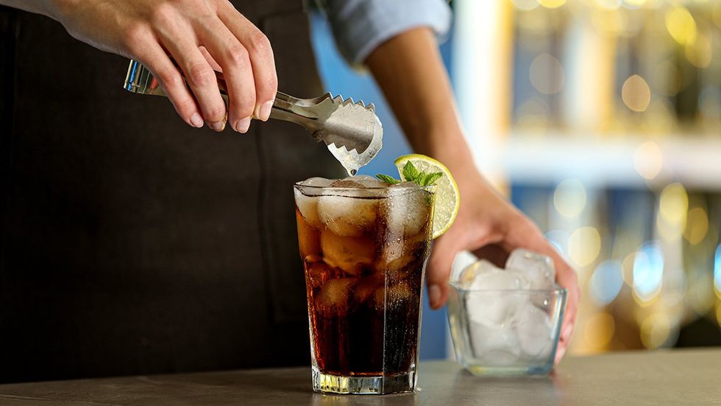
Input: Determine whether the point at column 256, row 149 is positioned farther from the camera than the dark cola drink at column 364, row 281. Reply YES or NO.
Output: YES
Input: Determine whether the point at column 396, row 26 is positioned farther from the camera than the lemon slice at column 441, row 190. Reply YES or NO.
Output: YES
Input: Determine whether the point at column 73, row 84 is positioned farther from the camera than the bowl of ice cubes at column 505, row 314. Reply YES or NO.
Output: YES
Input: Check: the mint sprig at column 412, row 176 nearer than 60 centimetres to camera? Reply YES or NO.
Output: NO
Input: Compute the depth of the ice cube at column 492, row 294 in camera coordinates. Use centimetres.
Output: The ice cube at column 492, row 294 sits about 96.1 centimetres away.
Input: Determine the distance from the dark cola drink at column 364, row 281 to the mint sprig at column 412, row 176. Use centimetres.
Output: roughly 7.6 centimetres
